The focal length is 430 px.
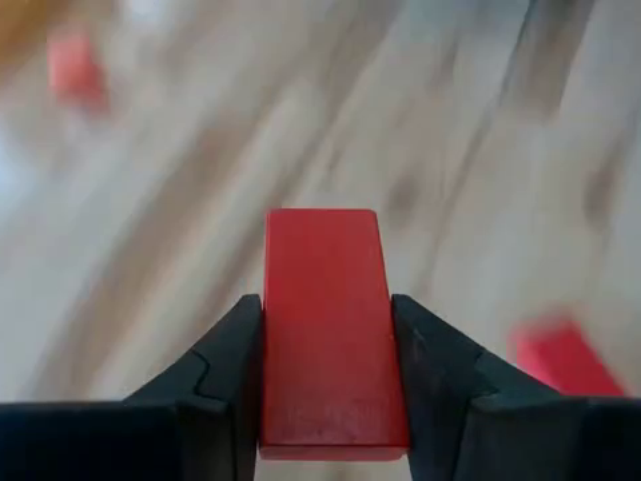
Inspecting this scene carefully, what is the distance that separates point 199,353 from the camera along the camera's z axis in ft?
0.235

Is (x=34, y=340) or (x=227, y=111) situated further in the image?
(x=227, y=111)

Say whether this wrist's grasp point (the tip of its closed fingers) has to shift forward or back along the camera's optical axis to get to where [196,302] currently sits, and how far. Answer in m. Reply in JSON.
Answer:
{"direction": "forward", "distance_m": 0.143}

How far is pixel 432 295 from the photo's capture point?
0.836 feet

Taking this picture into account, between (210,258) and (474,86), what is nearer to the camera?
(210,258)

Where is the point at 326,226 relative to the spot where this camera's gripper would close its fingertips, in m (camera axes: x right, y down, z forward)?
(0.001, -0.024, 0.005)

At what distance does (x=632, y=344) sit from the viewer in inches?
9.61

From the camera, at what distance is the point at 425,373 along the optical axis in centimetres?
7.9

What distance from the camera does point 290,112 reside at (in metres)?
0.308

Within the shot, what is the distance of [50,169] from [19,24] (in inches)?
5.39

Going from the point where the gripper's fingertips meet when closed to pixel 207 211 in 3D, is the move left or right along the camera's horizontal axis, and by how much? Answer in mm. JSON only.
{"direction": "left", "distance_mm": 74}

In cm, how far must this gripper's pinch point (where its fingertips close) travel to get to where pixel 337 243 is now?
1.9

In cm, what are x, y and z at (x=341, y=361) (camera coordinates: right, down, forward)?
(0.4, 2.5, 9.0)

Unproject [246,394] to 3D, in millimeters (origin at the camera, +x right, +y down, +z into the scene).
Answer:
(-13, 26, 73)

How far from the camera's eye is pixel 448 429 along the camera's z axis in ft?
0.234

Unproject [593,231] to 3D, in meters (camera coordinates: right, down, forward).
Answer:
(0.162, -0.005, 0.270)

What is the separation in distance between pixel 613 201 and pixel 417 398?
25.9 centimetres

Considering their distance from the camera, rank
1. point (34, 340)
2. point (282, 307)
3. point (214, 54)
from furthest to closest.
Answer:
point (214, 54) → point (34, 340) → point (282, 307)

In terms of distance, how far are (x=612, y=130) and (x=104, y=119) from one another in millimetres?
351

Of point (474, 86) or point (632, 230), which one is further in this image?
point (474, 86)

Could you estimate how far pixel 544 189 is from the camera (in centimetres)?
28.2

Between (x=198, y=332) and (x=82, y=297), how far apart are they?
78 millimetres

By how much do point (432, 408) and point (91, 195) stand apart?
10.90 inches

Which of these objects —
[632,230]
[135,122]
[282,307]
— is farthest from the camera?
[135,122]

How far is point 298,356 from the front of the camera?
0.090 m

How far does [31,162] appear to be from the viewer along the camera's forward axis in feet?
0.961

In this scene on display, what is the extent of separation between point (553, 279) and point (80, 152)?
318 mm
